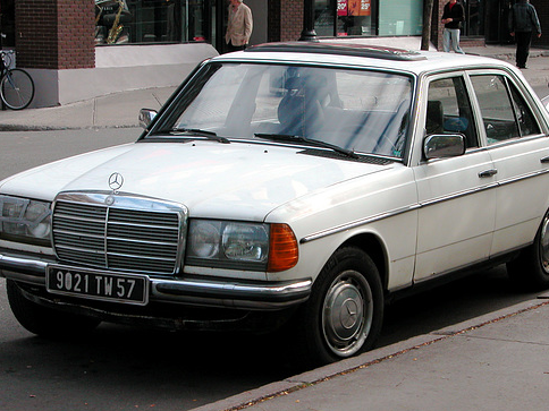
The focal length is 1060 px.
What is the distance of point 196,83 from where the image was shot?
22.0ft

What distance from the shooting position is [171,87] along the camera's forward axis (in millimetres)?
22884

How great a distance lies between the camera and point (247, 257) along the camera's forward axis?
498cm

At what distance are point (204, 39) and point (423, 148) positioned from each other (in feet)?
62.2

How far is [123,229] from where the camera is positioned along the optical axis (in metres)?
5.17

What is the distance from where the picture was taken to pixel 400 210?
5.73 m

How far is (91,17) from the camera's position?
21.2 metres

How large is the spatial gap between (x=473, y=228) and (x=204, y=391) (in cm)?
208

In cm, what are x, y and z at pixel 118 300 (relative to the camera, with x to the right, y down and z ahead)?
(-76, 46, 514)

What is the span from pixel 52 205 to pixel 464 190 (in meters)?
2.44

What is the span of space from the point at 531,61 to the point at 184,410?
28644 mm

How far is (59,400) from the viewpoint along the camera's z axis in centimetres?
512

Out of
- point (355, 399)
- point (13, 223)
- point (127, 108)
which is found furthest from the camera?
point (127, 108)

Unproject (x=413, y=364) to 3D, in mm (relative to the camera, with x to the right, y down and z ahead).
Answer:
(674, 771, 5118)

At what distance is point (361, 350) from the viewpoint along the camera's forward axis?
5.57 meters

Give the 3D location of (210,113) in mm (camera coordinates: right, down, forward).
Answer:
(-392, -562, 6469)

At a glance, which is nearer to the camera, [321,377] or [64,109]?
[321,377]

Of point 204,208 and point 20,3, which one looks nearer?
point 204,208

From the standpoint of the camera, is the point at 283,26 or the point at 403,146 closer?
the point at 403,146

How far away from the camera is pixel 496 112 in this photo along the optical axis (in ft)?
23.0

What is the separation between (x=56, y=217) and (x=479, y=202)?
2.59m

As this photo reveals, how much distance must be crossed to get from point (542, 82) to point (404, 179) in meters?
20.9

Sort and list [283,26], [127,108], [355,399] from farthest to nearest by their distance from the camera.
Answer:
1. [283,26]
2. [127,108]
3. [355,399]
